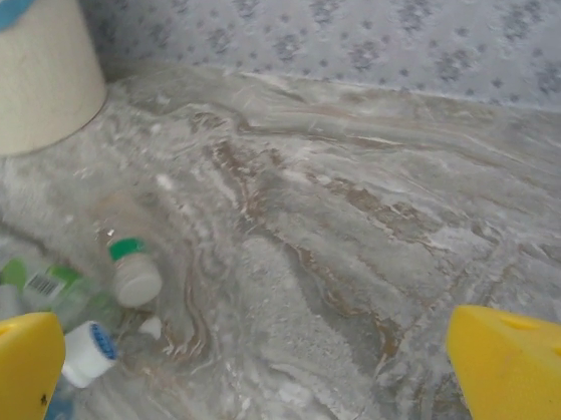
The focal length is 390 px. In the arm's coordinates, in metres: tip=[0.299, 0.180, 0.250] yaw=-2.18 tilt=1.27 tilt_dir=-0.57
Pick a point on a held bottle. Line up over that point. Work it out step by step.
Held bottle: at (89, 352)
Spot straight below the gripper: below the picture
Offset right in the picture ~ -0.105 m
Offset up in the picture ~ 0.047 m
Picture right, in the arm's axes = (cos(yaw), sin(yaw)) = (cos(-2.18), sin(-2.18)) = (-0.572, -0.820)
Picture up, in the arm's axes = (-sin(yaw), cos(yaw)) = (0.820, -0.572)
Move = offset right * picture right + offset up * picture up = -0.105 * (-0.572, -0.820) + 0.047 * (0.820, -0.572) = (0.099, 0.059) m
New position = tip + move = (0.299, 0.180) + (0.099, 0.059) = (0.398, 0.239) m
Length of the move = sqrt(0.099**2 + 0.059**2) = 0.115 m
Lined up before moving (within 0.02 m)? 0.115 >= 0.02, so no
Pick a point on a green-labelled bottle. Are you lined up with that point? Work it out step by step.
Green-labelled bottle: at (128, 275)
Spot straight below the gripper: below the picture
Offset right in the picture ~ -0.129 m
Offset up in the picture ~ 0.143 m
Picture right, in the arm's axes = (cos(yaw), sin(yaw)) = (cos(-2.18), sin(-2.18)) = (-0.572, -0.820)
Picture up, in the arm's axes = (-sin(yaw), cos(yaw)) = (0.820, -0.572)
Move = offset right * picture right + offset up * picture up = -0.129 * (-0.572, -0.820) + 0.143 * (0.820, -0.572) = (0.191, 0.024) m
New position = tip + move = (0.299, 0.180) + (0.191, 0.024) = (0.490, 0.204) m
Length of the move = sqrt(0.191**2 + 0.024**2) = 0.193 m
Lined up (within 0.02 m)? 0.193 >= 0.02, so no
